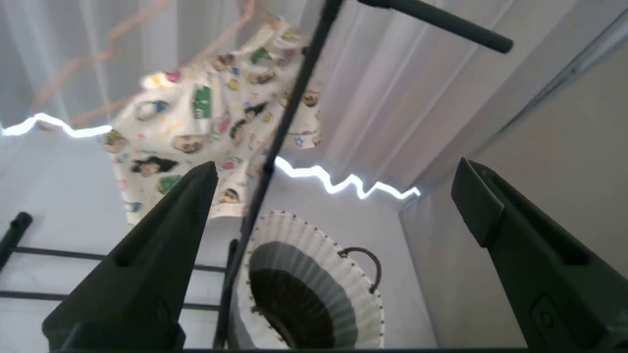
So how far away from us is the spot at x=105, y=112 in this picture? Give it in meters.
about 1.313 m
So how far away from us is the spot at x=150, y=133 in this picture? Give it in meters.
about 0.422 m
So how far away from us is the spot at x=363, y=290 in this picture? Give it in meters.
about 0.923 m
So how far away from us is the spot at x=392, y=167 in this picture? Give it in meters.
about 1.661 m
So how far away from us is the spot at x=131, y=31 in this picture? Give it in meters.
about 1.032 m
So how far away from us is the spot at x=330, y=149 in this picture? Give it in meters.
about 1.600 m
